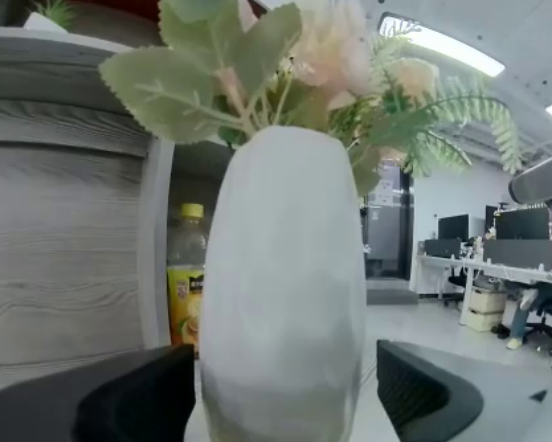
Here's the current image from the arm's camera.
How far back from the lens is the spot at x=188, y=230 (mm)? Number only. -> 260
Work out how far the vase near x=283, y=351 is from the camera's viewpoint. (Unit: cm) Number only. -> 5.4
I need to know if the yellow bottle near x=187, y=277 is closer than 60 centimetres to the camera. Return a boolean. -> True
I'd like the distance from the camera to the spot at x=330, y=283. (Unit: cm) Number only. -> 6.1
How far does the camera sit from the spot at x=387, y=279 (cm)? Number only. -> 304.0
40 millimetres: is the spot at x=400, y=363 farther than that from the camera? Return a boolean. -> True
